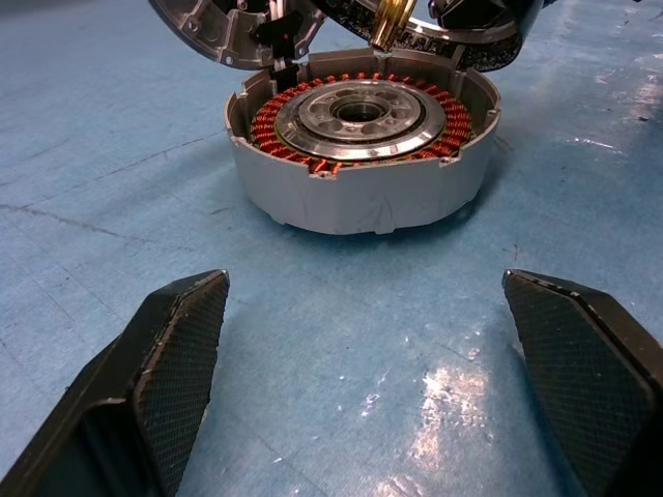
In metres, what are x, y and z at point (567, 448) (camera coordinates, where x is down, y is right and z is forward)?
(0.038, 0.045, 0.077)

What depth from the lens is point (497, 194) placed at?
14.7 cm

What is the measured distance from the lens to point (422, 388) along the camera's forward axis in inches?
3.80

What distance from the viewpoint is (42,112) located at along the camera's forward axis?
8.36 inches

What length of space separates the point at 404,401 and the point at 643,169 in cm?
13.5

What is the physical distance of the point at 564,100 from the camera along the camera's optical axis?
0.198 meters

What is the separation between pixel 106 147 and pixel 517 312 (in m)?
0.180

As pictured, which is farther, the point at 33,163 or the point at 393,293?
the point at 33,163

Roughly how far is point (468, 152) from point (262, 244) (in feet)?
0.225

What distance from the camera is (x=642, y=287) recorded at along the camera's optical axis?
0.113 metres

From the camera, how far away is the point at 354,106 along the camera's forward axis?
14.6cm

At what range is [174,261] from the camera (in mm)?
129

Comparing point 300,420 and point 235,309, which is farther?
point 235,309

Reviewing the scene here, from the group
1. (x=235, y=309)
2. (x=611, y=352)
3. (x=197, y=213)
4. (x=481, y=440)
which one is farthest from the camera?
(x=197, y=213)

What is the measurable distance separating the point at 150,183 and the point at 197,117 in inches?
2.20

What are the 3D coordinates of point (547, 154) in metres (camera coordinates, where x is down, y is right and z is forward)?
(-0.039, 0.087, 0.164)

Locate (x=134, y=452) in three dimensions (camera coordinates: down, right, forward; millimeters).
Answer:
(31, -30, 61)

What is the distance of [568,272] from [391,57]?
0.104 m

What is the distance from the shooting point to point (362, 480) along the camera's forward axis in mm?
83

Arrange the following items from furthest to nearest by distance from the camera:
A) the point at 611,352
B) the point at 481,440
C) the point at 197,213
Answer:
the point at 197,213
the point at 481,440
the point at 611,352

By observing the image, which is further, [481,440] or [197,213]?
[197,213]

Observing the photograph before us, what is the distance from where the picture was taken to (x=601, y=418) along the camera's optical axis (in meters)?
0.066

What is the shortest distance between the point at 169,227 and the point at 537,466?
12.5 cm
